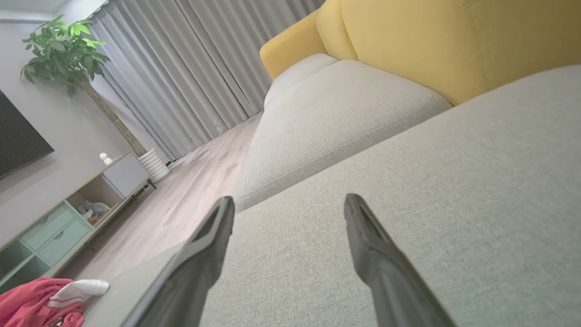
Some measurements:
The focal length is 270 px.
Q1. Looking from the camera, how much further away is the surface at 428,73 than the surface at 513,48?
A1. 0.6 ft

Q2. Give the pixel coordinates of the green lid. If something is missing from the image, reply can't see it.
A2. can't see it

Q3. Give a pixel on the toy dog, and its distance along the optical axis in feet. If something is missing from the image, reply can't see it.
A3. can't see it

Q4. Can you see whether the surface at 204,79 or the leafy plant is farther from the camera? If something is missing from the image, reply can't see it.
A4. the surface at 204,79

